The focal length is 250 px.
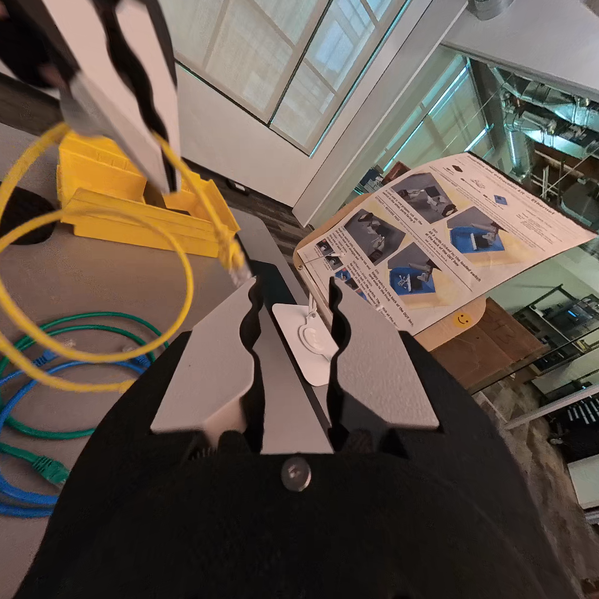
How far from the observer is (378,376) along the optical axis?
0.251ft

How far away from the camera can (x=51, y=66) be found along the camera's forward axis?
0.465 ft

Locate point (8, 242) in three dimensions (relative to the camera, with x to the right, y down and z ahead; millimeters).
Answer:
(-300, -59, 259)

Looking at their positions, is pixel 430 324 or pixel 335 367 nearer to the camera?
pixel 335 367

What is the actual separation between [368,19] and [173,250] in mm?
3521

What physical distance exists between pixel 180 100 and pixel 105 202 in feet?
8.722

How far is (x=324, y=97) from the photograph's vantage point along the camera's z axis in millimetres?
2919

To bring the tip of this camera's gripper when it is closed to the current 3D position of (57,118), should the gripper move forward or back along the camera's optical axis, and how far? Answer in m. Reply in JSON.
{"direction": "forward", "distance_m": 1.742}

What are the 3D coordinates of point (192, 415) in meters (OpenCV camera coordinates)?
(-0.028, 0.030, 0.066)

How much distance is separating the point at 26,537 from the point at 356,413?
0.325 m

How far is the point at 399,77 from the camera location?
2772mm

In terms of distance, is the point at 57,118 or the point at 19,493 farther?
the point at 57,118

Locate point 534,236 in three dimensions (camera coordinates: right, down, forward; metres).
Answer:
(0.373, -0.100, 0.399)

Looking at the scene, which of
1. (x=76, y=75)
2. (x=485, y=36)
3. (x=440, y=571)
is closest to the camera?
(x=440, y=571)

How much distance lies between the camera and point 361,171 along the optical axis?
3438 mm

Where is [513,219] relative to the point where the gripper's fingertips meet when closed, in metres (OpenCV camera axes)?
(0.360, -0.123, 0.267)

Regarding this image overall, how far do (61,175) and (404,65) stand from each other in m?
3.622

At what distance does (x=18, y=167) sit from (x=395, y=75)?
12.430 ft

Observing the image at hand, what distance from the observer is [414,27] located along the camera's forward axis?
8.793 ft

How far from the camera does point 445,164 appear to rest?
507 mm

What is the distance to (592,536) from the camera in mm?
2398

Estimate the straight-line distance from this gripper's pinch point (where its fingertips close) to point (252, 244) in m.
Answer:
0.664

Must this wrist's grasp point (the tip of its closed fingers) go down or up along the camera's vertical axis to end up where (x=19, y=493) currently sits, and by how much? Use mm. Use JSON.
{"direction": "down", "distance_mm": 171}

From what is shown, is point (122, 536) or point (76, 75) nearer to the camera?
point (122, 536)

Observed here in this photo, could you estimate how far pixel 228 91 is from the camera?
2462mm

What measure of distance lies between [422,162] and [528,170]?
1944mm

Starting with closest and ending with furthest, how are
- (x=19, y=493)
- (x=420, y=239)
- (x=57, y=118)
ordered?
(x=19, y=493) → (x=420, y=239) → (x=57, y=118)
